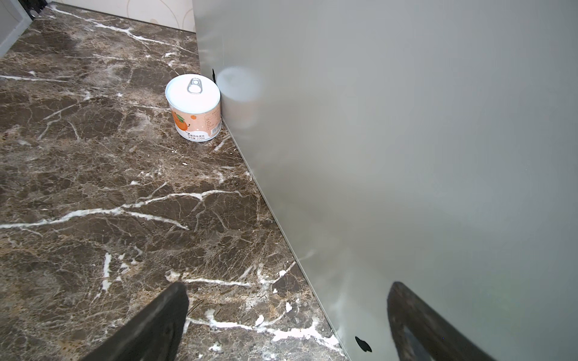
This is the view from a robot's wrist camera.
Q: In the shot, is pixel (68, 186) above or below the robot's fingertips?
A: In the shot, pixel (68, 186) is above the robot's fingertips.
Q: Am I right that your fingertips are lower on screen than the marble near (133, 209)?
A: Yes.
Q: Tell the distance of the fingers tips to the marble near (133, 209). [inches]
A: I'd put it at 10.7 in.
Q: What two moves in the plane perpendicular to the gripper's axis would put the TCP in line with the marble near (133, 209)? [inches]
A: Shift 8.0 in to the left and 2.6 in down.
